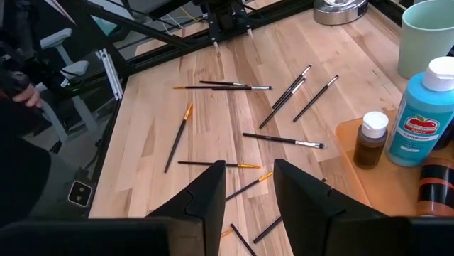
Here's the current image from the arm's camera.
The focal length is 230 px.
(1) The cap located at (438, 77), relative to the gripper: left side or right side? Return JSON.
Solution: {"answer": "right"}
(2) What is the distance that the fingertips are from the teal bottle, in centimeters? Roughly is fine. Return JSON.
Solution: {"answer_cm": 23}
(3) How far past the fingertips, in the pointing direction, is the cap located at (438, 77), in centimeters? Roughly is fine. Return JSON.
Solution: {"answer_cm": 12}
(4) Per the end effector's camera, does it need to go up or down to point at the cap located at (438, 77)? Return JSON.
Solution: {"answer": "up"}
